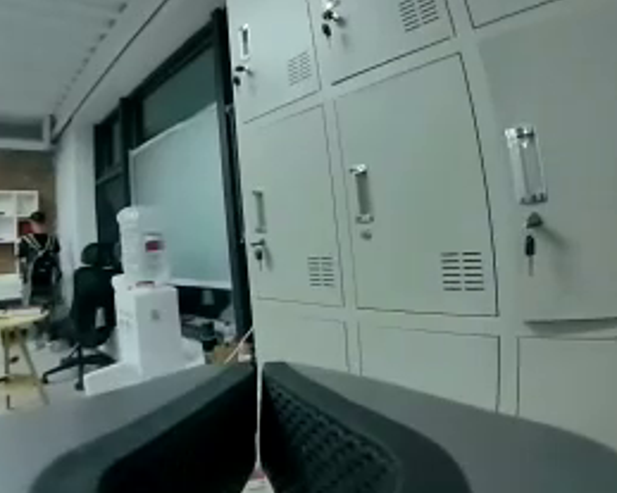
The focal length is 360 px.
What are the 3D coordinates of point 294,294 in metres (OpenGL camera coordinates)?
(-0.031, -0.108, -0.818)

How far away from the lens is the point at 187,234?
261.3 centimetres

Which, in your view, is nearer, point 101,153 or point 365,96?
point 365,96

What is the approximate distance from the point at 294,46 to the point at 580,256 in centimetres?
68.3

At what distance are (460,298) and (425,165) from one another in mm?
225

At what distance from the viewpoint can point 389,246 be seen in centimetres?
65.2

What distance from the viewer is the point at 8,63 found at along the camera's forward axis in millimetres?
2336

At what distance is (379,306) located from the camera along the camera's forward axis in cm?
67.8

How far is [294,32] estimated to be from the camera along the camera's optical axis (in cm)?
73.1

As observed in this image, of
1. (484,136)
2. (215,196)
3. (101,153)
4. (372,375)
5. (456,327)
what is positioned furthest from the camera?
(101,153)

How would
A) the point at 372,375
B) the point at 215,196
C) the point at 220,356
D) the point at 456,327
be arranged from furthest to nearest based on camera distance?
the point at 215,196 → the point at 220,356 → the point at 372,375 → the point at 456,327

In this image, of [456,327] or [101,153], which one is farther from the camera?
[101,153]

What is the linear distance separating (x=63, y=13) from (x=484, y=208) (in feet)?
9.87

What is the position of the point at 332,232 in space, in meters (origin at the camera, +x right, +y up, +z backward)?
(0.048, 0.028, -0.731)

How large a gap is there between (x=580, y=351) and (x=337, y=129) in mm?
558

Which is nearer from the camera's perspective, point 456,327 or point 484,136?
point 484,136

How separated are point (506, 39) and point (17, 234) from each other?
506.9cm

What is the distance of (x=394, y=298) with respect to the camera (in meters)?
0.66

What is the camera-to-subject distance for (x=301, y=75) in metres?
0.74

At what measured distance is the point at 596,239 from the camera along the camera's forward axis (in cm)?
42.5

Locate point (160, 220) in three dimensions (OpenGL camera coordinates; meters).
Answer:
(-0.879, 0.141, -2.038)

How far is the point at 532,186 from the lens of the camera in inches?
18.28

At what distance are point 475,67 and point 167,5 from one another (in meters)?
2.23
